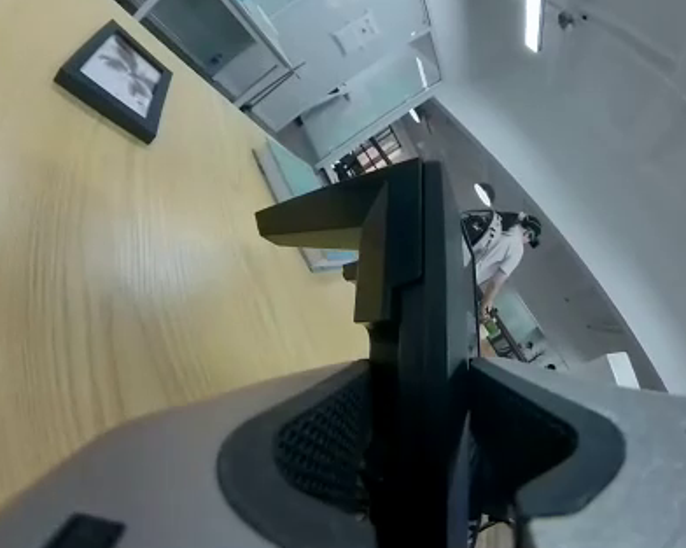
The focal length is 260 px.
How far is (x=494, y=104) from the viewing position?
290.8 cm

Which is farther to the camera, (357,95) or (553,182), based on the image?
(357,95)

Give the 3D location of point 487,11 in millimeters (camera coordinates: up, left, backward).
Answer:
(3313, -1606, -2005)

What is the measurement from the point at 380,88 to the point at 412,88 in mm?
543

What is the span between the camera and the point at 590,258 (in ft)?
7.200

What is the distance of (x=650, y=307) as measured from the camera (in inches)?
71.62

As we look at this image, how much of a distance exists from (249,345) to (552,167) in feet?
12.446

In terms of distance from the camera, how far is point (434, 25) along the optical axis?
2.283 metres

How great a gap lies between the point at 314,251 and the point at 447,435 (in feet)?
1.195

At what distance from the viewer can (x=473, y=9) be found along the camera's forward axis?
2.105m

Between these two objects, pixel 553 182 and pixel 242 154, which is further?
pixel 553 182

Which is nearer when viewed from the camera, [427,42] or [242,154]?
[242,154]

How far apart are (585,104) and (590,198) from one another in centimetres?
121.5

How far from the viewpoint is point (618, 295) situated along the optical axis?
200.4 centimetres

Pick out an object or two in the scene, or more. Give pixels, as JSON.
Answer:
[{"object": "telephone", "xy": [408, 265]}]

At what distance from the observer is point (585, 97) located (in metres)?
1.804

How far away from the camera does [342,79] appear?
271.2 cm

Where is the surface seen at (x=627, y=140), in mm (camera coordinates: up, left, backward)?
(1452, -3134, -1628)
